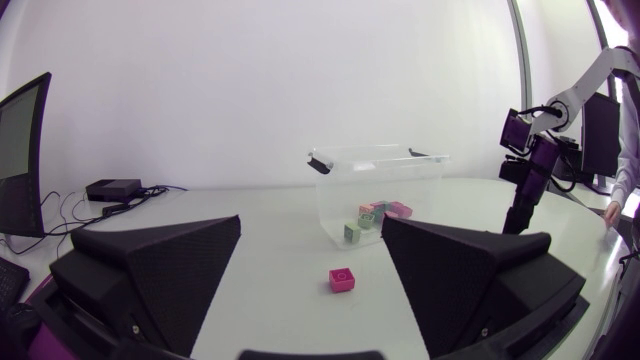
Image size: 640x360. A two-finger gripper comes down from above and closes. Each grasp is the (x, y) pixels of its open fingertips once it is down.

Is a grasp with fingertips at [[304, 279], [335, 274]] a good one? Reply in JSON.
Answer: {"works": false, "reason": "finger_hits_object"}

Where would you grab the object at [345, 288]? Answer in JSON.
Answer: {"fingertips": [[323, 286], [357, 280]]}

